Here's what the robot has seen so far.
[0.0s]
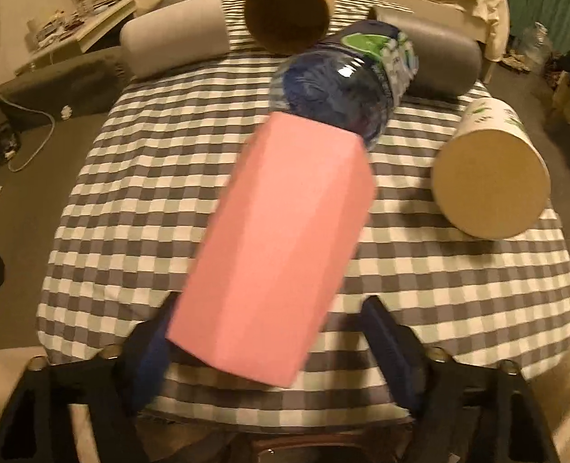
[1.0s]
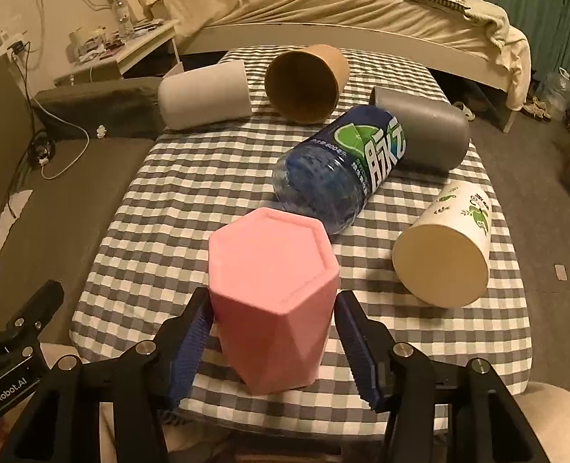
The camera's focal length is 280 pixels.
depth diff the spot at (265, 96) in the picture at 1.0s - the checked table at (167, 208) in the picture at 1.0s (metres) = 0.105
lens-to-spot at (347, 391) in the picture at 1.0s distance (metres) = 0.154
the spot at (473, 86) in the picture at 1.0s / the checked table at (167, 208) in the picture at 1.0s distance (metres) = 1.946
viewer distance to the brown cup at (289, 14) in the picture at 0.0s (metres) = 0.231
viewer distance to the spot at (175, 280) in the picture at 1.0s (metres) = 0.199
